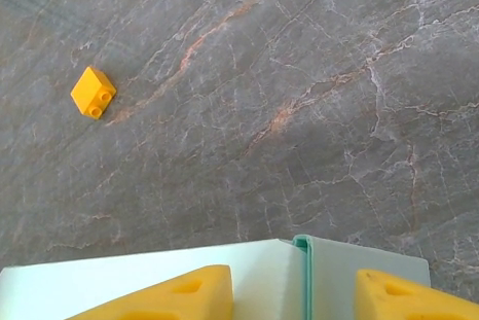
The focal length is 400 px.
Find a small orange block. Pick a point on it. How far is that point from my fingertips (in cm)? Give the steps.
Where the fingertips would meet: at (297, 287), depth ~ 9.3 cm
Small orange block: at (94, 92), depth ~ 34.4 cm
Forward = object depth - fingertip depth = 34.4 - 9.3 = 25.1 cm
Right of the fingertips ~ -17.4 cm
Down from the fingertips ~ -7.3 cm
Distance = sqrt(forward**2 + right**2 + down**2) = sqrt(25.1**2 + (-17.4)**2 + (-7.3)**2) = 31.4 cm
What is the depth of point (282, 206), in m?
0.22
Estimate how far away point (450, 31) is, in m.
0.20
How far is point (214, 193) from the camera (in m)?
0.26
